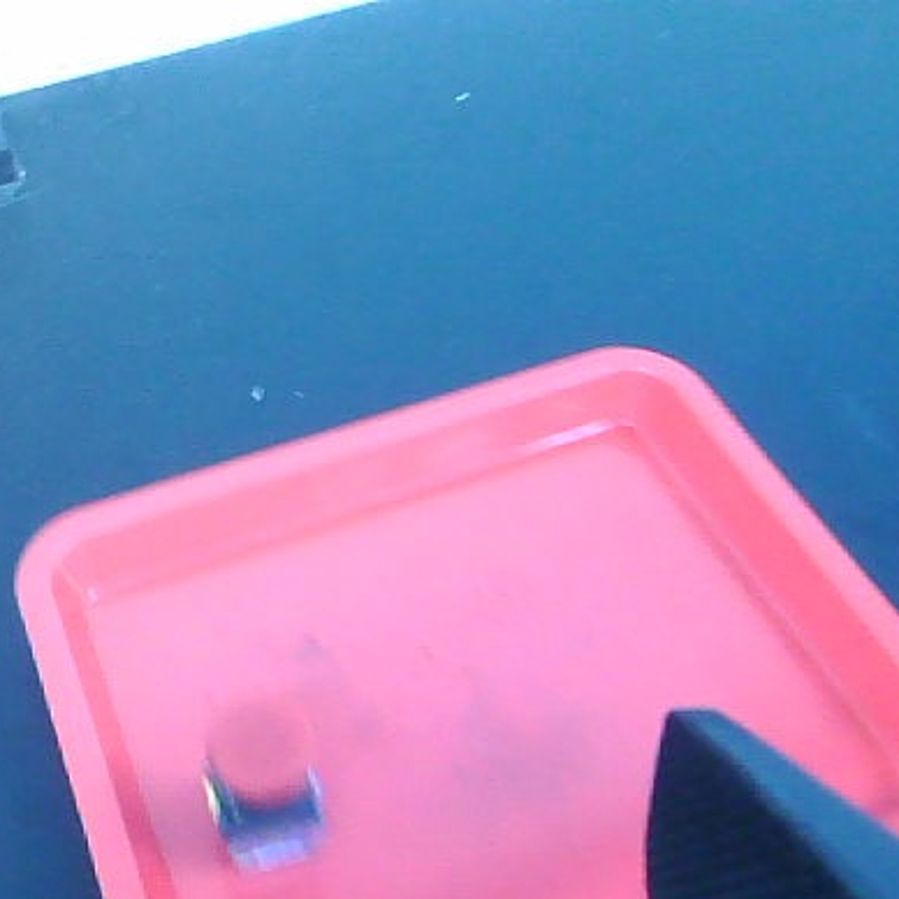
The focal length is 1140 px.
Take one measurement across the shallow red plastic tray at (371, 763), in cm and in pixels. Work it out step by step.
Real size ≈ 33.0 cm
Opposite edges: (91, 849), (891, 605)
Size in pixels = √((891 - 91)² + (849 - 605)²) = 836 px
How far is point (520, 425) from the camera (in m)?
0.551
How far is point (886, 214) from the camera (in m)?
0.670
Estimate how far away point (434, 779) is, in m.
0.456
